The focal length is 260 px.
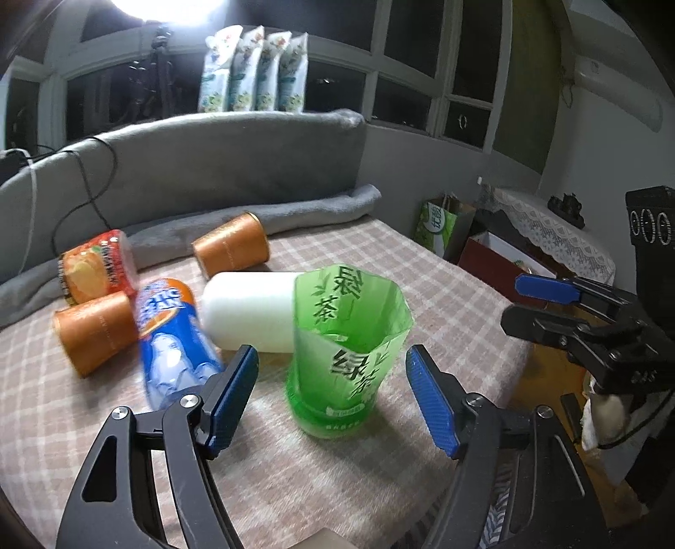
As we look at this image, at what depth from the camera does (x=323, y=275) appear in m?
0.144

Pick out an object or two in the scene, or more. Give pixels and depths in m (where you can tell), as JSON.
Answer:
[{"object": "blue bottle cup", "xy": [173, 338], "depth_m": 0.150}, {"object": "red-orange bottle cup", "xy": [97, 266]}, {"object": "green cut-bottle cup", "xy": [344, 351], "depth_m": 0.102}, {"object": "white cup", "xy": [249, 311], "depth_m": 0.192}]

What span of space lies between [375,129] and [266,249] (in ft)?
1.182

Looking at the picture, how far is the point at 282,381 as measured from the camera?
206 mm

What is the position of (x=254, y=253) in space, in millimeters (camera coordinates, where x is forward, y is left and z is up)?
(298, 93, 33)

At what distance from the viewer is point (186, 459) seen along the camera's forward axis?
0.048 m

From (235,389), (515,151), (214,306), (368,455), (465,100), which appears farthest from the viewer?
(465,100)

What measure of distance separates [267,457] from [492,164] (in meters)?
1.175

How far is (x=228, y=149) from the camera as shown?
33.0 centimetres

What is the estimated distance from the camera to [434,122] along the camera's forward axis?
1.559 m

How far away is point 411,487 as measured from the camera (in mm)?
138

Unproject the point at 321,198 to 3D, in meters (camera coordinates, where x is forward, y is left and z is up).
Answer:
(0.489, 0.023, 0.161)

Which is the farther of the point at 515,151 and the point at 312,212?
the point at 515,151

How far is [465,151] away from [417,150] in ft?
0.892

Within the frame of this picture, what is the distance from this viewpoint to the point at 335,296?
0.152m

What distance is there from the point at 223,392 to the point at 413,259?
0.365 meters

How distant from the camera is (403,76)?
3.873 ft

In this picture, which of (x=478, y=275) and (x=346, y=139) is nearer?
(x=346, y=139)
